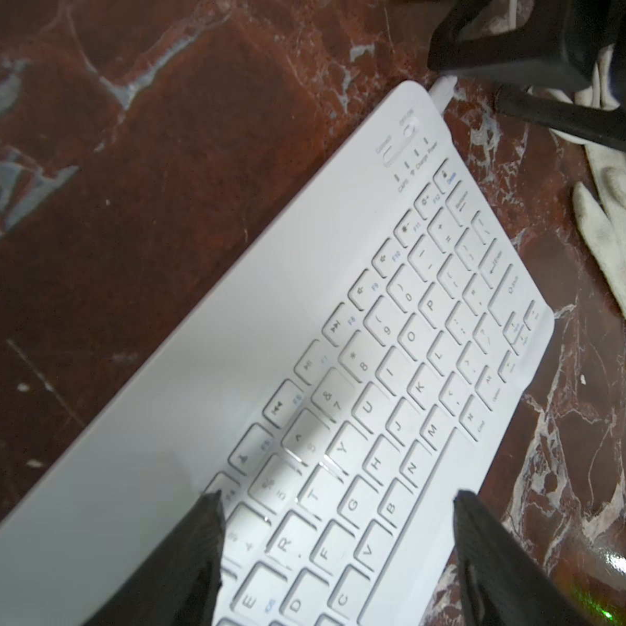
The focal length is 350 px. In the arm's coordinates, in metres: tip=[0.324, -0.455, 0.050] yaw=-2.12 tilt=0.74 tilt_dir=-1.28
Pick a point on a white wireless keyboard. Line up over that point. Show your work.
White wireless keyboard: at (327, 396)
Going straight down, the gripper lands at: (290, 470)
Gap right in the picture ≈ 0.014 m
Gap up in the picture ≈ 0.023 m
Picture right, in the arm's axes = (cos(yaw), sin(yaw)) = (cos(-2.12), sin(-2.12)) = (-0.522, -0.853)
Picture up, in the arm's axes = (-sin(yaw), cos(yaw)) = (0.853, -0.522)
Move = gap right × picture right + gap up × picture up = 0.014 × (-0.522, -0.853) + 0.023 × (0.853, -0.522) = (0.012, -0.024) m
Goal = tip + move = (0.324, -0.455) + (0.012, -0.024) = (0.336, -0.479) m
Length of the move = √(0.012² + (-0.024)²) = 0.027 m
Lined up before the move (within 0.02 m)? 0.027 ≥ 0.02, so no
